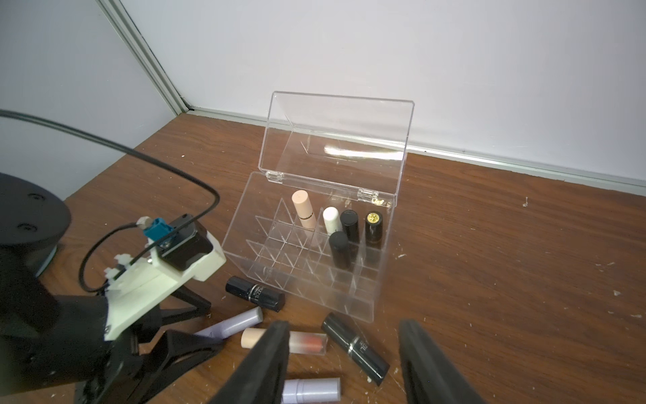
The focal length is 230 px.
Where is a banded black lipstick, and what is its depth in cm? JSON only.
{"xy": [255, 293], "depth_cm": 28.6}
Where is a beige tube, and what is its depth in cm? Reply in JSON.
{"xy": [303, 213], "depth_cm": 27.5}
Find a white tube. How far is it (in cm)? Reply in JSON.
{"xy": [331, 219], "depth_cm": 26.6}
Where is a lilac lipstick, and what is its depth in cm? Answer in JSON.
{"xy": [232, 324], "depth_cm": 26.3}
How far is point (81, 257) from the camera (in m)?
0.37
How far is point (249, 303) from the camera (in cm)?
29.4
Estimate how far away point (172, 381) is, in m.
0.21
